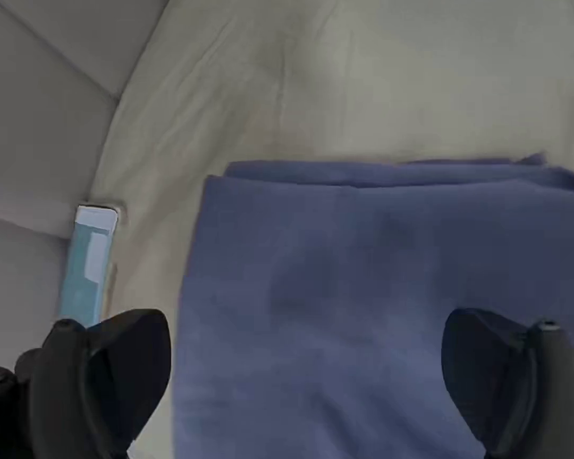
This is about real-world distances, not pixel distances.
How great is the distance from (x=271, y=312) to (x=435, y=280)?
0.087 meters

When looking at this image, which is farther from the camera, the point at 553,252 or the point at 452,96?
the point at 452,96

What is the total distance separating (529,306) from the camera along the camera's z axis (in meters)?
0.118

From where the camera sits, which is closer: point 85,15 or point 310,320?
point 310,320

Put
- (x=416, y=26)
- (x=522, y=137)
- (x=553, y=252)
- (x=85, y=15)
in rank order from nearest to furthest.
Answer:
(x=553, y=252) < (x=522, y=137) < (x=416, y=26) < (x=85, y=15)

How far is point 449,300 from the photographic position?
5.22 inches

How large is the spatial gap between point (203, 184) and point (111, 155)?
124 mm

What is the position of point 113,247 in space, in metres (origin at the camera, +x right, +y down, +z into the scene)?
(-0.141, 0.019, 0.224)

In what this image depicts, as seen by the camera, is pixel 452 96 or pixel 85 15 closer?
pixel 452 96

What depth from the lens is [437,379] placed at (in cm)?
13.3

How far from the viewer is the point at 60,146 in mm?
236

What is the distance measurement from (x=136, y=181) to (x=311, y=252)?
0.157 metres

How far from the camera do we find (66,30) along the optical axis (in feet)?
0.684

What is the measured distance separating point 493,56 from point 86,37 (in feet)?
1.256

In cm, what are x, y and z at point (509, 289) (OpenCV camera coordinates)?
(10.9, 3.4, 12.3)

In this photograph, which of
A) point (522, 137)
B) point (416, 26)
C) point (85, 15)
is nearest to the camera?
point (522, 137)

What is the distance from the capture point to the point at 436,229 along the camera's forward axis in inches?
5.55

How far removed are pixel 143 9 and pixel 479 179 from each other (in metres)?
0.422

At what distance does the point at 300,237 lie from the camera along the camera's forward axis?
0.543 ft

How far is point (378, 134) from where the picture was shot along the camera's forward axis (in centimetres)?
16.7

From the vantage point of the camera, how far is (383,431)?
13.5 cm

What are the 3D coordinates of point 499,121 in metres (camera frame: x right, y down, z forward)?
(0.127, -0.060, 0.143)

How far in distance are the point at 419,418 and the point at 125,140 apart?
0.985 feet
